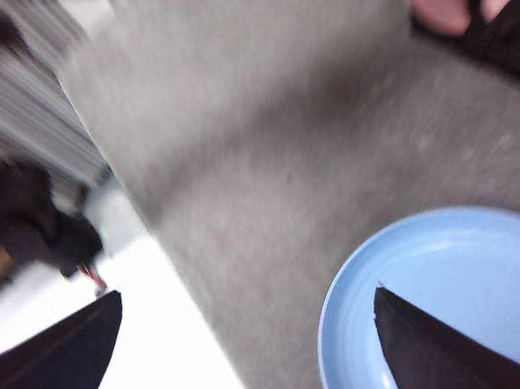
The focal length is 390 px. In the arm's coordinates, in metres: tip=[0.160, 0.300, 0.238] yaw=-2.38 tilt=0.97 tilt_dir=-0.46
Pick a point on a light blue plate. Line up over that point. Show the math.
Light blue plate: at (449, 260)
Spot straight below the gripper: (373, 376)
Offset right in the image ≈ 0.067 m
Offset up in the image ≈ 0.077 m
Image right, in the arm's axes = (cos(yaw), sin(yaw)) = (cos(-2.38), sin(-2.38)) = (-0.724, -0.690)
Image up, in the arm's axes = (-sin(yaw), cos(yaw)) = (0.690, -0.724)
Move = offset right * image right + offset up * image up = 0.067 * (-0.724, -0.690) + 0.077 * (0.690, -0.724) = (0.005, -0.102) m
Goal = tip + move = (0.160, 0.300) + (0.005, -0.102) = (0.165, 0.198) m
Distance to move = sqrt(0.005^2 + (-0.102)^2) = 0.102 m
Lined up to begin with (within 0.02 m)? 0.102 >= 0.02, so no
